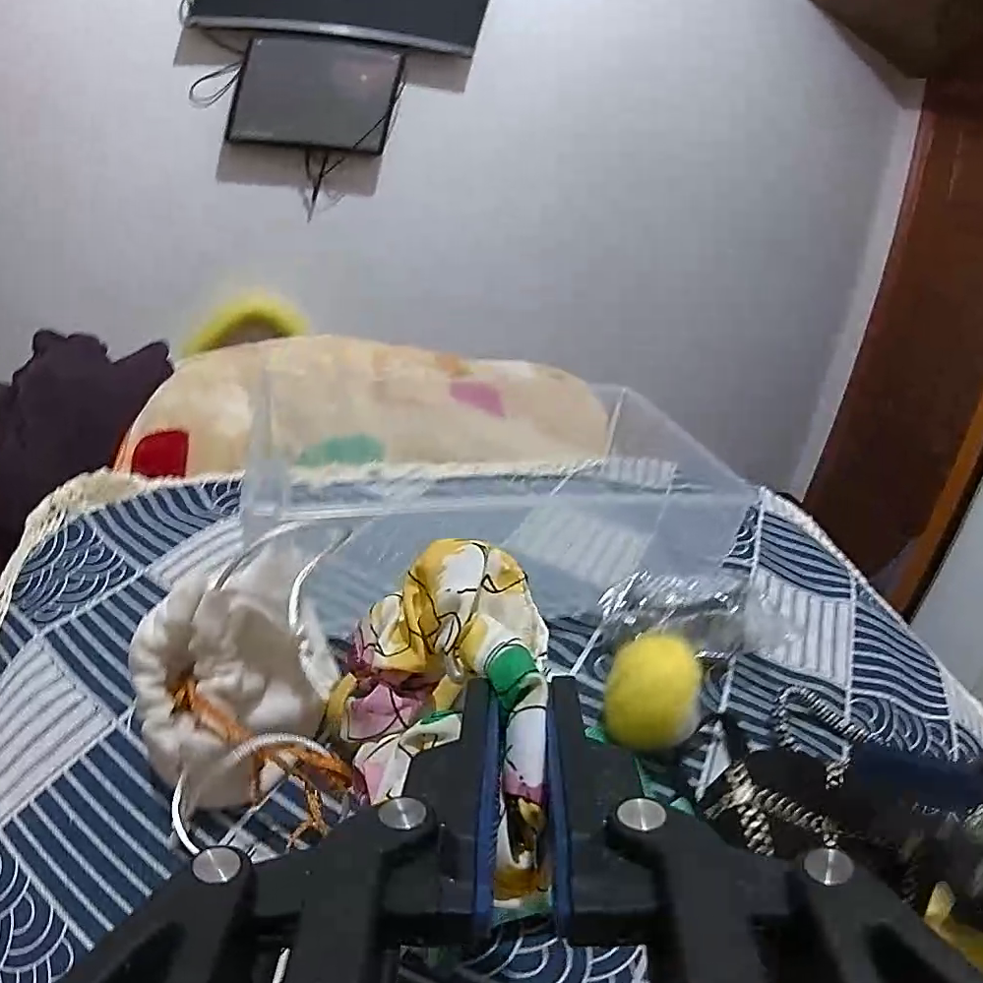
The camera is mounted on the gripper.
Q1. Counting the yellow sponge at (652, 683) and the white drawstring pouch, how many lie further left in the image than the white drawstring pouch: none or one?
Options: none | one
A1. none

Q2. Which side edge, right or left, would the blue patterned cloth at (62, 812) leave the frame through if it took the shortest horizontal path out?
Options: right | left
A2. left

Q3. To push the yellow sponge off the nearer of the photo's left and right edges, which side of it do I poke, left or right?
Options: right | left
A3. left

